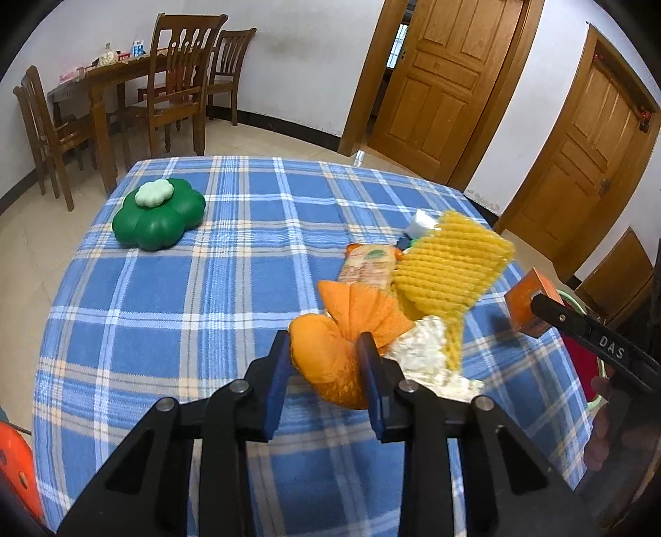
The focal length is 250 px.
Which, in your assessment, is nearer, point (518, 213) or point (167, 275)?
point (167, 275)

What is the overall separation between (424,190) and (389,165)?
5.636ft

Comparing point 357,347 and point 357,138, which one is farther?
point 357,138

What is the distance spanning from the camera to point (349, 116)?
1585 mm

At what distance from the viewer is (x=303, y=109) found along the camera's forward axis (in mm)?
1670

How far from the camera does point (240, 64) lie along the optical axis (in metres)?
1.434

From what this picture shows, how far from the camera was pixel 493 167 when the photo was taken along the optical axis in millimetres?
1365

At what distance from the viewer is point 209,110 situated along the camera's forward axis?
6.125ft

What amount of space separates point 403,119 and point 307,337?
2.158 meters

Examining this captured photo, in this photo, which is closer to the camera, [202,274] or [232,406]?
[232,406]

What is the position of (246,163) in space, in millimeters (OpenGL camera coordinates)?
(-109, 148, -308)

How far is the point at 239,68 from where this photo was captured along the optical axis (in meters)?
1.464

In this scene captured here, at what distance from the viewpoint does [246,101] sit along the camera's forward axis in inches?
68.67

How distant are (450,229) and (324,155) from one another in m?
1.755

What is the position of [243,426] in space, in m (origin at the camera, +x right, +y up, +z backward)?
(-0.024, -0.044, -0.060)

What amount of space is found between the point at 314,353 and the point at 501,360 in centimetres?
19.2

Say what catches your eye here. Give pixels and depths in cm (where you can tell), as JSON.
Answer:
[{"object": "snack wrapper", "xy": [367, 264], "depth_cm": 18.8}, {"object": "green flower-shaped box", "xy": [159, 215], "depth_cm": 17.7}, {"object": "orange mesh bag", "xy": [330, 367]}, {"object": "blue plaid tablecloth", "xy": [198, 298], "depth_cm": 16.8}, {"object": "yellow foam net", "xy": [450, 269]}]

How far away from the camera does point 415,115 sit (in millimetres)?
1658
